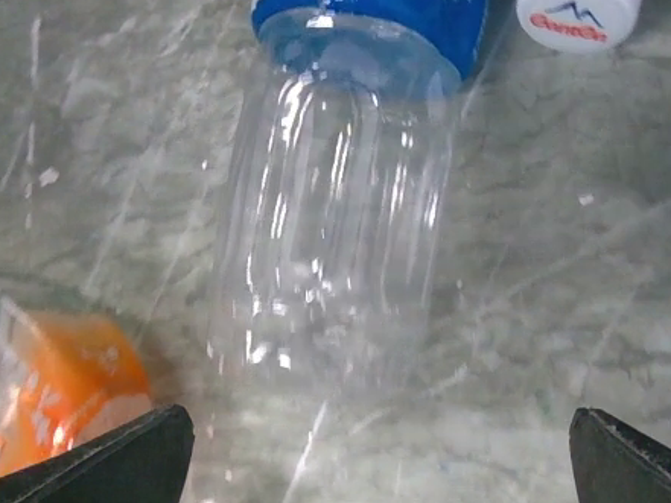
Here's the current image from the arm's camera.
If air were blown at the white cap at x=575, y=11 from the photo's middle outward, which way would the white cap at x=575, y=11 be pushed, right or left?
right
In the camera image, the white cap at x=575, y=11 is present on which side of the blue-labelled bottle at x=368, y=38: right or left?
right
